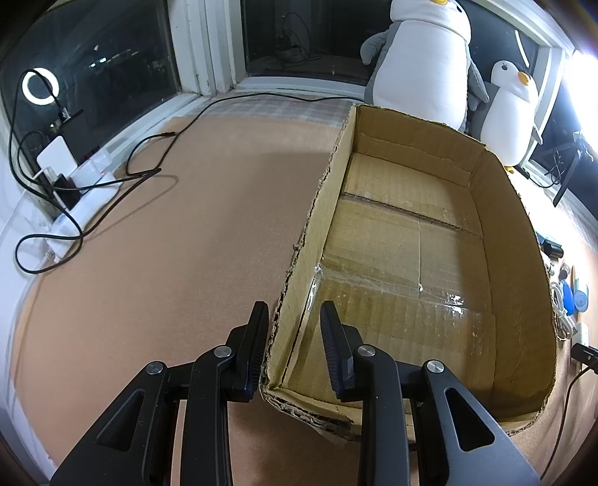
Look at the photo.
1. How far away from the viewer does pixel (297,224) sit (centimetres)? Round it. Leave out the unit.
19
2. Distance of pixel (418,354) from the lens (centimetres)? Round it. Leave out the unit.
12
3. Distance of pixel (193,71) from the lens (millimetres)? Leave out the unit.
343
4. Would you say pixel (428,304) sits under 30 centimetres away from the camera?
yes
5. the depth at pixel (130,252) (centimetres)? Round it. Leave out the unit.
17
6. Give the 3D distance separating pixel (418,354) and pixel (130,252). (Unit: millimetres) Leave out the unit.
242
